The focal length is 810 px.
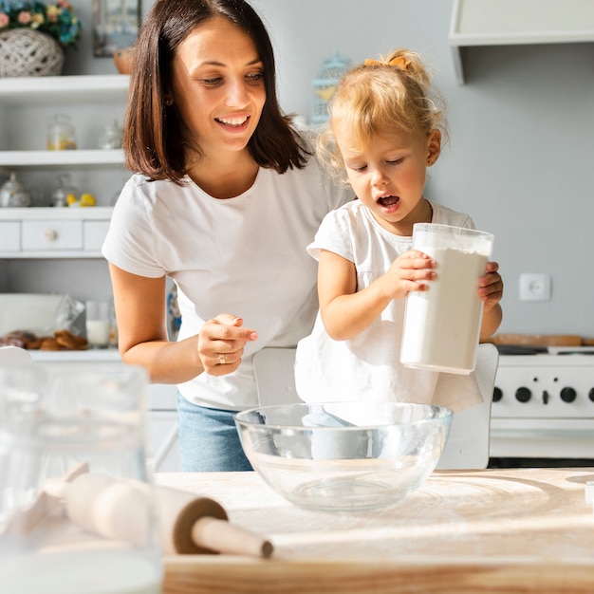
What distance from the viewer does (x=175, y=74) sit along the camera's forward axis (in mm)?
1381

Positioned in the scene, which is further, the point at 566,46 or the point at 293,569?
the point at 566,46

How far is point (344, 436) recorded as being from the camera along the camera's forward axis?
74 centimetres

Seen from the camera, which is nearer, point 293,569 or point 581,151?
point 293,569

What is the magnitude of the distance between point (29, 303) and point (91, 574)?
2.74 meters

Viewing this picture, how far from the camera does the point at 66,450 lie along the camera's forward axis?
1.53 ft

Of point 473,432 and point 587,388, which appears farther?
point 587,388

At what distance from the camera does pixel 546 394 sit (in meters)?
2.30

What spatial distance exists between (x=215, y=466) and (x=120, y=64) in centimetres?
197

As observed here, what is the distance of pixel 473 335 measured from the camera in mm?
1010

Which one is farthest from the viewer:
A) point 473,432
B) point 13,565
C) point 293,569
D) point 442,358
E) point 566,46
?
point 566,46

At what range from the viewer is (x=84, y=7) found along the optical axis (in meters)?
3.20

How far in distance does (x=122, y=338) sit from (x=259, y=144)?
0.43 m

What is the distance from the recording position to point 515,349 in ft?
8.27

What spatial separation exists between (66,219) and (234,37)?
5.95 ft

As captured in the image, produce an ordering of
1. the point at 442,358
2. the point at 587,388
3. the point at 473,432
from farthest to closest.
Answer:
the point at 587,388 > the point at 473,432 > the point at 442,358

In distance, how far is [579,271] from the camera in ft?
9.47

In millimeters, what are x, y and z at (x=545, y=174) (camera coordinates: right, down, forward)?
(891, -441, 2922)

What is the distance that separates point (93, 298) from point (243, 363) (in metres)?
1.87

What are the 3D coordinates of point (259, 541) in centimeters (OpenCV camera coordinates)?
(-3, 17, 56)

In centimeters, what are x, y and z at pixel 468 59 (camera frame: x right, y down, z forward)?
(61, -85, 291)

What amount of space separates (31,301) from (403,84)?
2.14 metres

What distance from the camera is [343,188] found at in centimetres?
149
